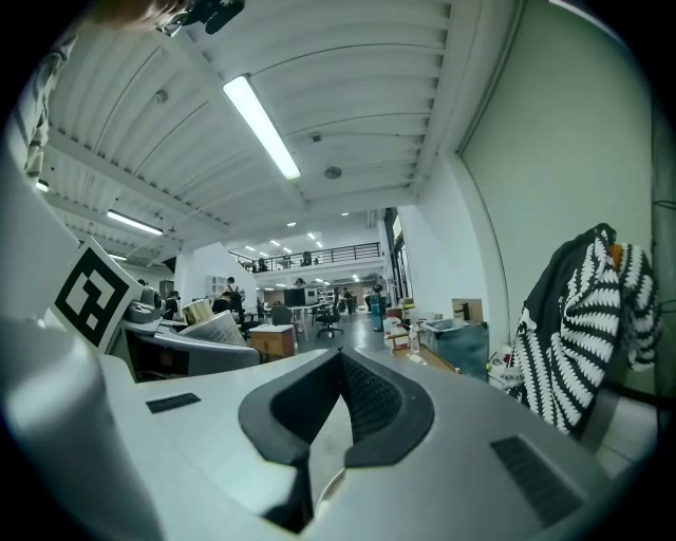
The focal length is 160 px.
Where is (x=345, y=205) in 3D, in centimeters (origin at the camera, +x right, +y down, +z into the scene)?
(11.3, -110.4, 258.5)

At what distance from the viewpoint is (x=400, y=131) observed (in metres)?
1.390

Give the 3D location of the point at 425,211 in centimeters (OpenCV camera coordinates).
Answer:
(131.5, -90.5, 219.8)

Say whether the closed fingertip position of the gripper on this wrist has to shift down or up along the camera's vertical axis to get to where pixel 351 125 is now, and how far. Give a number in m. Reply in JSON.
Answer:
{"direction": "up", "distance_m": 1.569}

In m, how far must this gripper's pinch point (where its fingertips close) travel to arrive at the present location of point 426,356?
1.227

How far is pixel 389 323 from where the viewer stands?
2.341 meters

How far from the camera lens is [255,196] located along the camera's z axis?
7.430 ft

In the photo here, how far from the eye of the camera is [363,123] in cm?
129.9

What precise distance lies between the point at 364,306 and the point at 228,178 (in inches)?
157.92

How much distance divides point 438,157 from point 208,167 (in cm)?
283.9

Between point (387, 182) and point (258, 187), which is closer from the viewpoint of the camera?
point (258, 187)

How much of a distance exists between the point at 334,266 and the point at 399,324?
250.3 cm

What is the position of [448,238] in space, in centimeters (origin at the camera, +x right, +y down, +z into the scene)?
(130.1, -38.9, 167.4)

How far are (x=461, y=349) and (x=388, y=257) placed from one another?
345.4 centimetres

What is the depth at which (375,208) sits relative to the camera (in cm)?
252.6

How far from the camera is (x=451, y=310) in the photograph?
1.713m

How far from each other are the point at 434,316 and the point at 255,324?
11.763ft

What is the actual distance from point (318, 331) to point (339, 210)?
2688mm

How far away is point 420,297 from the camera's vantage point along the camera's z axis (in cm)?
282.2

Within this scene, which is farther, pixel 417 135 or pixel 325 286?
pixel 325 286

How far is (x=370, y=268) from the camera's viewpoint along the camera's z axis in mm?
4245

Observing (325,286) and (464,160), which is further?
(325,286)

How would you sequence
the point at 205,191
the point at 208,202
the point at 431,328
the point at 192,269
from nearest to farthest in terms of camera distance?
1. the point at 431,328
2. the point at 205,191
3. the point at 208,202
4. the point at 192,269

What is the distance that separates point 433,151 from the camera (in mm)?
1470

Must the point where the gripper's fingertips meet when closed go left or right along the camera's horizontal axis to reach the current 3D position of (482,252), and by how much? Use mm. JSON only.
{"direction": "right", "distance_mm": 1280}

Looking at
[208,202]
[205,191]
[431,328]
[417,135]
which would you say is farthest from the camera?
[208,202]

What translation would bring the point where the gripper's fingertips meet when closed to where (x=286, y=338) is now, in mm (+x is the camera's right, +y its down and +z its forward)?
(-792, 980, 2159)
